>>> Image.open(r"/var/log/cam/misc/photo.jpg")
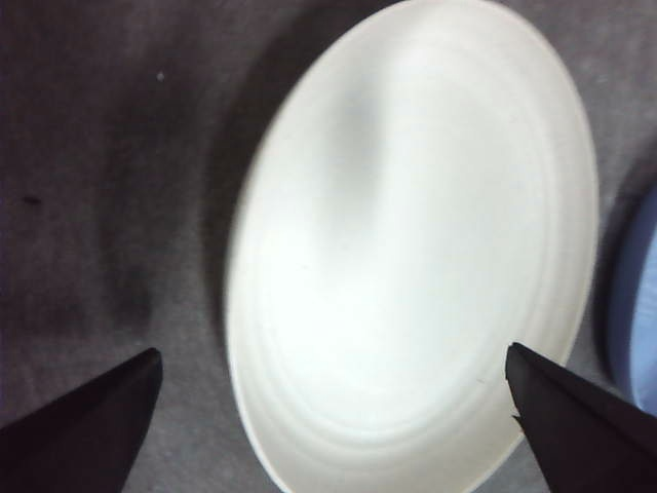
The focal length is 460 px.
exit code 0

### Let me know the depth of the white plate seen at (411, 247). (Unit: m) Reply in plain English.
Close to 0.196 meters.

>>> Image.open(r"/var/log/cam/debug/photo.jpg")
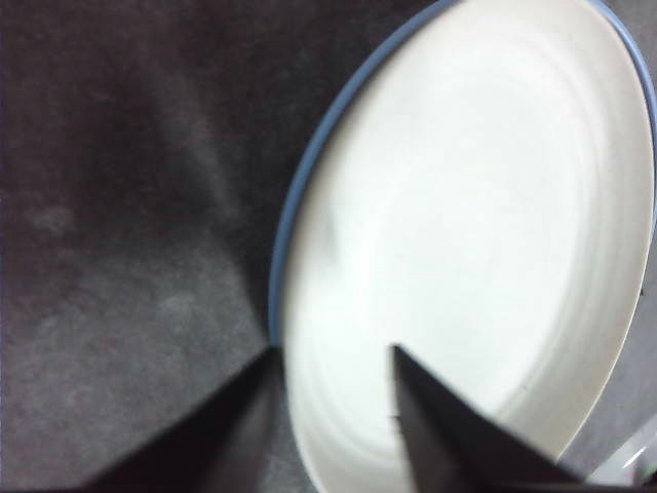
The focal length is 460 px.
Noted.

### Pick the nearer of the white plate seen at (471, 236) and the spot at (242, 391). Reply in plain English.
Should be the spot at (242, 391).

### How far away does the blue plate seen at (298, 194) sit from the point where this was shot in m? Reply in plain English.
Around 0.145 meters.

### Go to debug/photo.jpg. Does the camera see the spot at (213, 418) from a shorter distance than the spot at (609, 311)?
yes

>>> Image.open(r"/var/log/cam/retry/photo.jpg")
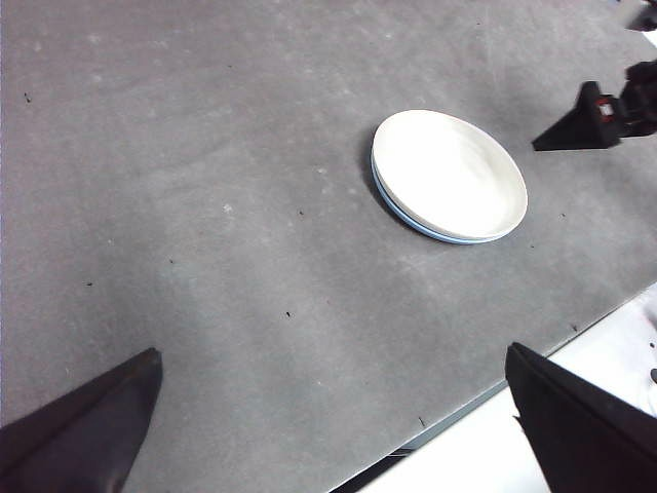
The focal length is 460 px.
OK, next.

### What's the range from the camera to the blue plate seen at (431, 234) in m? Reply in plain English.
0.523 meters from the camera.

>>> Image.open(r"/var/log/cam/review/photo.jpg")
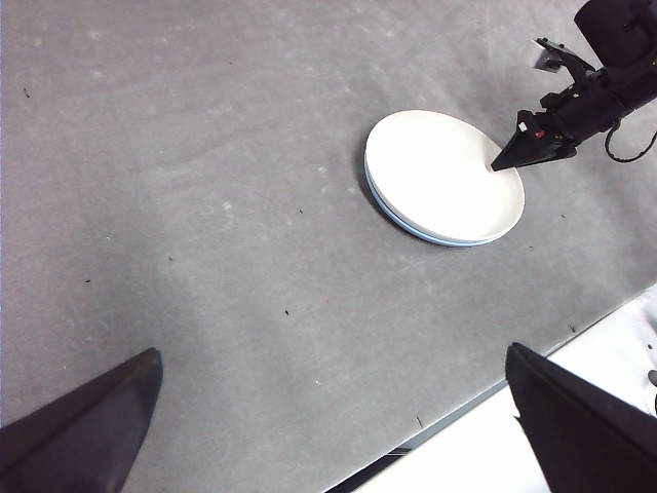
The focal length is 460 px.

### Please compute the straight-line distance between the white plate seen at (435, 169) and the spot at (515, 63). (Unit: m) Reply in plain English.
That's roughly 0.311 meters.

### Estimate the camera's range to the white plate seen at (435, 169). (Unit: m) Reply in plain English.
The camera is 0.587 meters from the white plate seen at (435, 169).

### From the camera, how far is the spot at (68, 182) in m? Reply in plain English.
0.464 meters from the camera.

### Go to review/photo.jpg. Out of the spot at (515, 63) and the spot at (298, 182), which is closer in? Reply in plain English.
The spot at (298, 182) is nearer.

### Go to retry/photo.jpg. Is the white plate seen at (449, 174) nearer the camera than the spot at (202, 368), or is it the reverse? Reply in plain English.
The spot at (202, 368).

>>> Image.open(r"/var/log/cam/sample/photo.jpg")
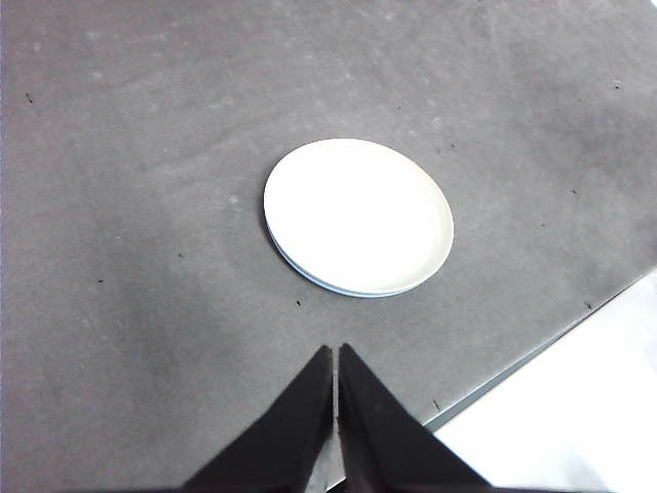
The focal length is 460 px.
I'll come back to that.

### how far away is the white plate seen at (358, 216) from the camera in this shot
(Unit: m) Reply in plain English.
0.509 meters from the camera.

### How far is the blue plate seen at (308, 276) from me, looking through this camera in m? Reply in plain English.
Roughly 0.465 meters from the viewpoint.

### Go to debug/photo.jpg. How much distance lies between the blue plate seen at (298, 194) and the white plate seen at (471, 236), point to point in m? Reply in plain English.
That's roughly 0.076 meters.

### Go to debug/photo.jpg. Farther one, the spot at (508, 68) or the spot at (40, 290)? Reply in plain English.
The spot at (508, 68), I'd say.

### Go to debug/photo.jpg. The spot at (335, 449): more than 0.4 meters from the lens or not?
no

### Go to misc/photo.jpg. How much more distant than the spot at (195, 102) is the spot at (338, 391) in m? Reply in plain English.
0.047 meters.

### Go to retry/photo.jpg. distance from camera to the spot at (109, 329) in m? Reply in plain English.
Its depth is about 0.406 meters.

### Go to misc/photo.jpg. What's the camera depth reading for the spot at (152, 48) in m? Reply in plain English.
Depth: 0.129 meters.

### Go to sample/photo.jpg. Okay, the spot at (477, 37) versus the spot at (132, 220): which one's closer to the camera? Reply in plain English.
Looks like the spot at (132, 220).

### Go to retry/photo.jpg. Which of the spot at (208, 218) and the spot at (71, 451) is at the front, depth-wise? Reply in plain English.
The spot at (71, 451) is nearer the lens.

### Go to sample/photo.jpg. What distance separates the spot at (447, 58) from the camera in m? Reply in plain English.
That's 0.683 meters.

